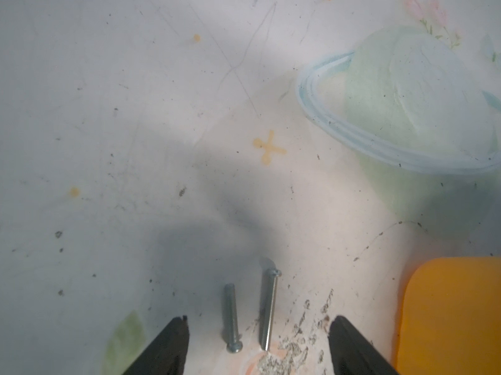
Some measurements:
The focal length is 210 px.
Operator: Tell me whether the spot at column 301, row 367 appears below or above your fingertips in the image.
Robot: below
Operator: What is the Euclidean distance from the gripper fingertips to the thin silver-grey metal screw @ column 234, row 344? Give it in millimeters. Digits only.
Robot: 38
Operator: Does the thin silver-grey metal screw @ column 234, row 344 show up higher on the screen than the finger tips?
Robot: no
